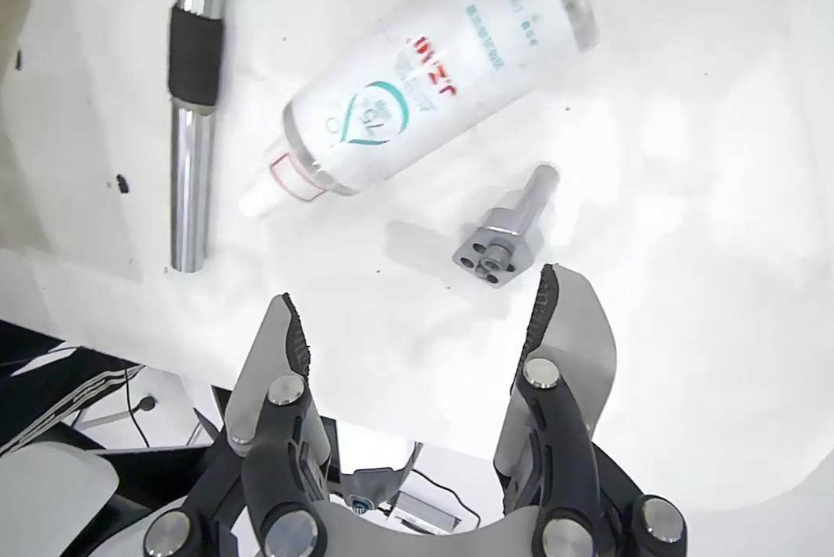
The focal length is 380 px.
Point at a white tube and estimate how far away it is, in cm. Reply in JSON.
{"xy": [433, 68], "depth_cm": 10.1}
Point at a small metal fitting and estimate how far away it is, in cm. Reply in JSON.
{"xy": [504, 231], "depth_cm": 13.5}
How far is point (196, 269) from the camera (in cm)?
20.1
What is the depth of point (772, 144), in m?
0.121
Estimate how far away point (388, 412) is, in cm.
23.6
